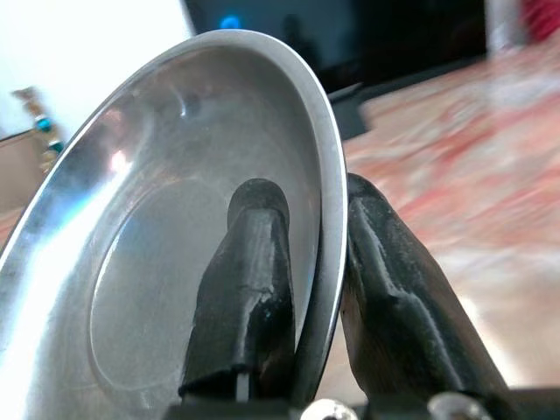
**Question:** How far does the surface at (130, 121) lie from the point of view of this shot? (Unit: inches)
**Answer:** 7.3 in

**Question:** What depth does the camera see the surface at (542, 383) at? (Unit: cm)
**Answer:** 17.4 cm

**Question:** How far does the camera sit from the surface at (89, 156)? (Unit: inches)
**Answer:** 7.6 in

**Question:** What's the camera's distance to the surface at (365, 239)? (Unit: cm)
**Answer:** 6.7 cm

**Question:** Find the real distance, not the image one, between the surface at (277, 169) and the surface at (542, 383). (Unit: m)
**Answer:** 0.172 m

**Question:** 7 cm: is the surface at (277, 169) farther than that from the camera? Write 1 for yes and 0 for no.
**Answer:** 1

